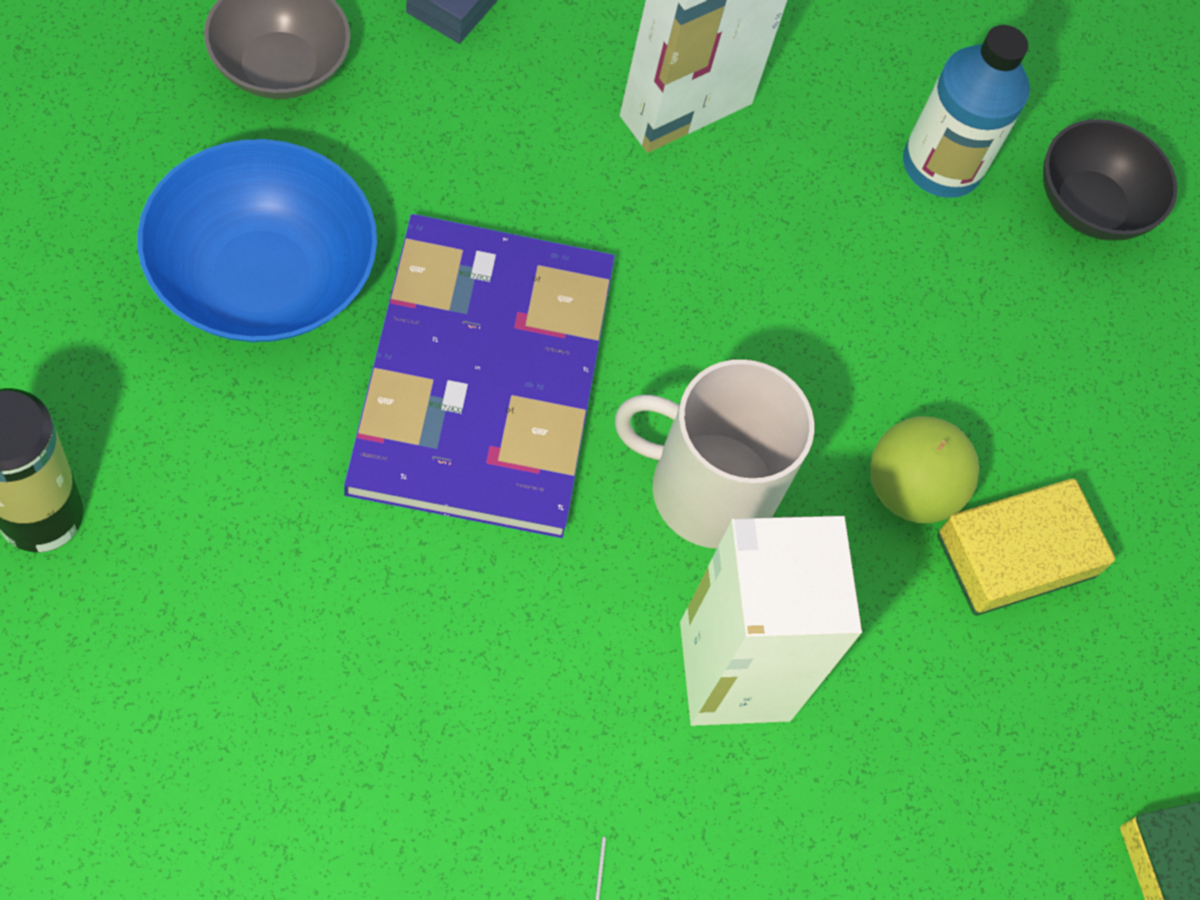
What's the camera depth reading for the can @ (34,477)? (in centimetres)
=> Roughly 99.7cm from the viewpoint.
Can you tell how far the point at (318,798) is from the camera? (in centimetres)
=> It's 104.9cm away.
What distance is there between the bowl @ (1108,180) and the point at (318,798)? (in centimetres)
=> Around 75.5cm.
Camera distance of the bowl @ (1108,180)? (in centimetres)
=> The camera is 132.2cm from the bowl @ (1108,180).
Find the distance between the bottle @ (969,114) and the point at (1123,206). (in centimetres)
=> I get 18.0cm.
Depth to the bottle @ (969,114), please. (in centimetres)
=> I'd estimate 121.2cm.
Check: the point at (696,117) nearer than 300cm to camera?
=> Yes
